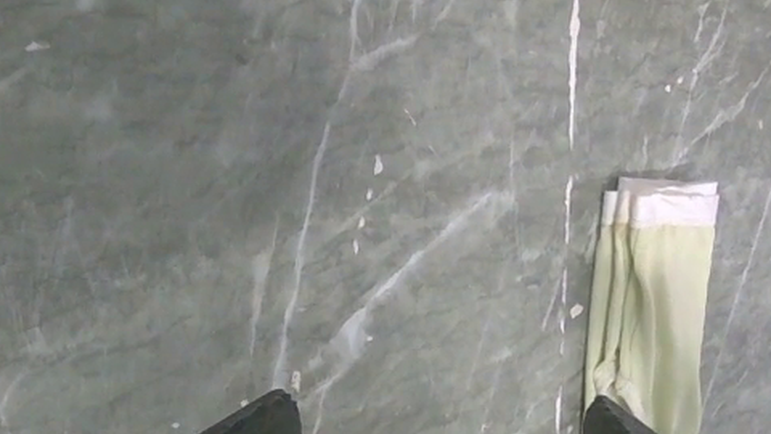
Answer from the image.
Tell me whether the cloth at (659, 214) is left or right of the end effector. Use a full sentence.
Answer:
Horizontally, the cloth at (659, 214) is offset from the gripper to the right.
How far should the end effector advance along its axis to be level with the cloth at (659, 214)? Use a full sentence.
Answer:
The fingertips would come level with the cloth at (659, 214) after a forward move of 17.5cm.
